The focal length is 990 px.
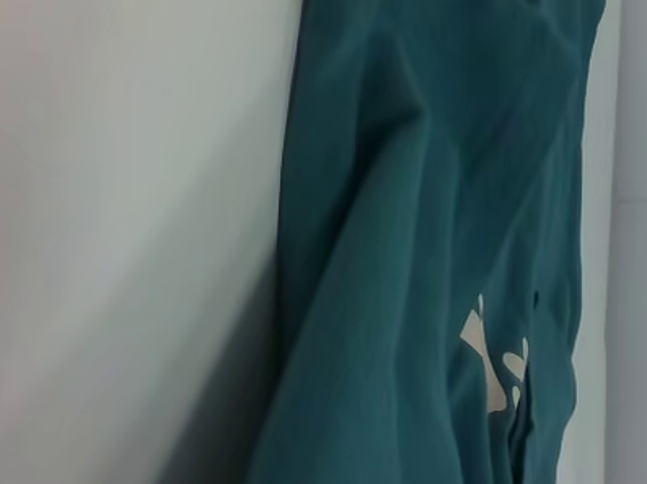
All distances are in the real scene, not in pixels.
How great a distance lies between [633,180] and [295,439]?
0.967 m

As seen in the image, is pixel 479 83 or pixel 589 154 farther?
pixel 589 154

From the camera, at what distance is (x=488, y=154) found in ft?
1.039

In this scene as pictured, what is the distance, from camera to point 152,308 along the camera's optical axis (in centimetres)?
17.5

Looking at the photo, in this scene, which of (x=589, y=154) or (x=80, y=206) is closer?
(x=80, y=206)

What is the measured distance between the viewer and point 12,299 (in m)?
0.142

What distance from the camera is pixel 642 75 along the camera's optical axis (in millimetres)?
1148

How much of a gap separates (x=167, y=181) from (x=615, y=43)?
1.036 m

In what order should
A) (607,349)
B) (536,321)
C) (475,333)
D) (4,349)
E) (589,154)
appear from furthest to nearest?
(607,349)
(589,154)
(536,321)
(475,333)
(4,349)

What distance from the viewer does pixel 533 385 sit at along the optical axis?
0.447 m

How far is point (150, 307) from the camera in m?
0.174

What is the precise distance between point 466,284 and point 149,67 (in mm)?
165

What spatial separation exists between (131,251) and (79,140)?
2.2 cm

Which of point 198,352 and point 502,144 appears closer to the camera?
point 198,352

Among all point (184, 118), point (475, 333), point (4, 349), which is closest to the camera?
point (4, 349)

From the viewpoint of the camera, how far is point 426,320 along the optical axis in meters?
0.265

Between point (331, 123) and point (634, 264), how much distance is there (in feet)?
2.840

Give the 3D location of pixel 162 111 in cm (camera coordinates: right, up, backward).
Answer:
(-2.9, 2.3, -18.1)

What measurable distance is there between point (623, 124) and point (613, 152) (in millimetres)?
44

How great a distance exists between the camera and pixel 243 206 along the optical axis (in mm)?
210

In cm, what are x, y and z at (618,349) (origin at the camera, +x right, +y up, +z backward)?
(29.9, -10.9, -99.8)

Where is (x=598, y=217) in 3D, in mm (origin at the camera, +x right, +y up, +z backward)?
(264, 23, -949)

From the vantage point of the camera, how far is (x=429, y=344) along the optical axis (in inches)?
10.48
